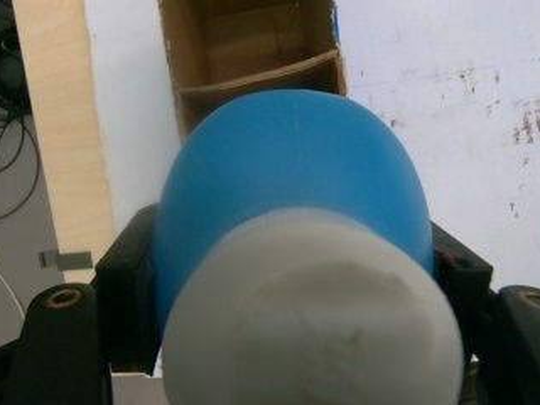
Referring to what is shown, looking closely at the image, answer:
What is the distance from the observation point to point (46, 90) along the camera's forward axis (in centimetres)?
39.8

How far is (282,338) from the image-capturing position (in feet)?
0.193

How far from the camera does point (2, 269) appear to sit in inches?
44.62

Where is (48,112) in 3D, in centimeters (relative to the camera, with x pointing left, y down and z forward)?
(25.6, -10.4, 40.2)

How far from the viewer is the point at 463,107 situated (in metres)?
0.370

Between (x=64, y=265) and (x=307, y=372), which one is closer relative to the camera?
(x=307, y=372)

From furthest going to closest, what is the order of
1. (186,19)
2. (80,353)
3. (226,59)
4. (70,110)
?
1. (70,110)
2. (226,59)
3. (186,19)
4. (80,353)

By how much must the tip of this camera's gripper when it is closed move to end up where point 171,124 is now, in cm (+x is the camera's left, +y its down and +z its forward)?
(10.5, -9.1, 26.7)

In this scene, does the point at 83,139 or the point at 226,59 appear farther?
the point at 83,139

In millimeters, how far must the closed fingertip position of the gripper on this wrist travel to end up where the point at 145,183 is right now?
311

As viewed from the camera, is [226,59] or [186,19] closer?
[186,19]

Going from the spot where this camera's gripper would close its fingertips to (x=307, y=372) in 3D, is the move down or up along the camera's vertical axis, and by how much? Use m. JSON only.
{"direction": "down", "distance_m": 0.020}

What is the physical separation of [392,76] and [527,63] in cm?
12.3

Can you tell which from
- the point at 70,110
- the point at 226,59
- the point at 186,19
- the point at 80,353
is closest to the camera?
the point at 80,353

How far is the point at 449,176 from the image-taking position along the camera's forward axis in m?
0.379

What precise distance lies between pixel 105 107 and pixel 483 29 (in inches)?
15.12

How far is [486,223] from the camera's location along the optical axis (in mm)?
384

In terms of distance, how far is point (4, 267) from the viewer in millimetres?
1132

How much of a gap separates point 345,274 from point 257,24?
355 mm

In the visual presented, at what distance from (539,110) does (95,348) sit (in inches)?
17.16

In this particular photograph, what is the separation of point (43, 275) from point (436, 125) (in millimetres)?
1223

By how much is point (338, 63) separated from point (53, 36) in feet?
1.151

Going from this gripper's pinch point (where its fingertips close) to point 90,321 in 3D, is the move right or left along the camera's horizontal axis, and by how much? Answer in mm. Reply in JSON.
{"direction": "left", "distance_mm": 33}

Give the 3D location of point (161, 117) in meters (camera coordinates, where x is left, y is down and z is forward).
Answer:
(0.116, -0.090, 0.381)

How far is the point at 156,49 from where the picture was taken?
372 mm

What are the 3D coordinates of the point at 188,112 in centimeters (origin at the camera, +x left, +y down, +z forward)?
(5.1, -5.6, 22.6)

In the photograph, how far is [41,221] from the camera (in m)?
1.107
